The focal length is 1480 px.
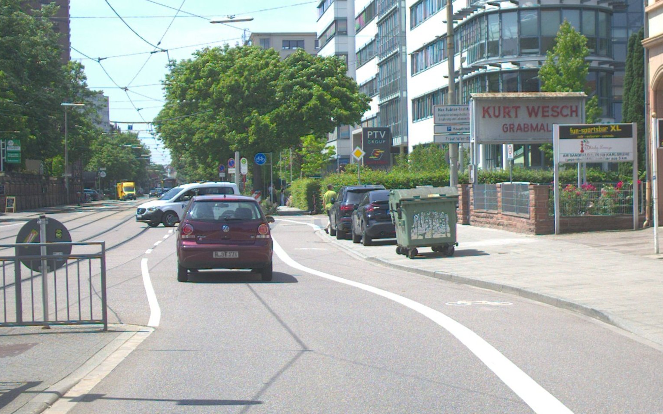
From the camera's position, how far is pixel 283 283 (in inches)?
928

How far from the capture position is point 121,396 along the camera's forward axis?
34.4 ft

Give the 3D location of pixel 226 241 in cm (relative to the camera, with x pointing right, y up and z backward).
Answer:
(-172, -56, -2412)

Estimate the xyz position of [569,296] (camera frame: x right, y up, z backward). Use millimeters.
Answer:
(3143, -1171, -19494)

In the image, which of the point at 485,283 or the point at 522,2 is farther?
the point at 522,2

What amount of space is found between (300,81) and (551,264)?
5313cm

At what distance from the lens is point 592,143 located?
3881 centimetres

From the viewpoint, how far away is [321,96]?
3066 inches

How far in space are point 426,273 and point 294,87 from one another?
173ft

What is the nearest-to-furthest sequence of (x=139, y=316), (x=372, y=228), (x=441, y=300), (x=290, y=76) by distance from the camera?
(x=139, y=316)
(x=441, y=300)
(x=372, y=228)
(x=290, y=76)

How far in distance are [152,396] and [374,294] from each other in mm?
10741

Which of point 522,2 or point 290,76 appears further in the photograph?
point 290,76

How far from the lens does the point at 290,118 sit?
7773 centimetres

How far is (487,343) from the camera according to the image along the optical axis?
46.7 ft

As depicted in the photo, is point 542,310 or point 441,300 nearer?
point 542,310

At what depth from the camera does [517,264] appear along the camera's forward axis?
26.4 m

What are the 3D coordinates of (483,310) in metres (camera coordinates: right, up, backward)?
(1.86, -1.26, -18.05)

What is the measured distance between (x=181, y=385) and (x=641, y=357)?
440 centimetres

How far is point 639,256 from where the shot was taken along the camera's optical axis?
1044 inches

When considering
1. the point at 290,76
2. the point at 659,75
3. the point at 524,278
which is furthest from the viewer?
the point at 290,76

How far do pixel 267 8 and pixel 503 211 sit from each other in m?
15.7

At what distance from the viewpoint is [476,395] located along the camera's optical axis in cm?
1068

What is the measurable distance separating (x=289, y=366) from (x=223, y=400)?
213 centimetres
